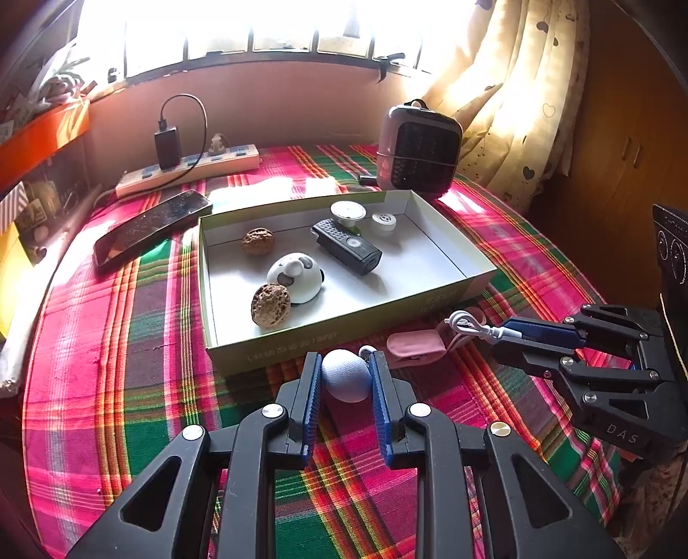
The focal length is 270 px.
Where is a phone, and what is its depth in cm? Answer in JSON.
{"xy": [151, 228], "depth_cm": 23.4}
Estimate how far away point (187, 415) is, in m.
0.132
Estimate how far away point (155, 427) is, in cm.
12.1
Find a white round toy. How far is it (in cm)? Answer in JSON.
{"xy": [295, 277], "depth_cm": 19.7}
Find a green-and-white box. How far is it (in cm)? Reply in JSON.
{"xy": [344, 338], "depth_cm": 17.6}
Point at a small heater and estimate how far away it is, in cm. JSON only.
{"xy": [417, 151], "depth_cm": 30.2}
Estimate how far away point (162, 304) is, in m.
0.186
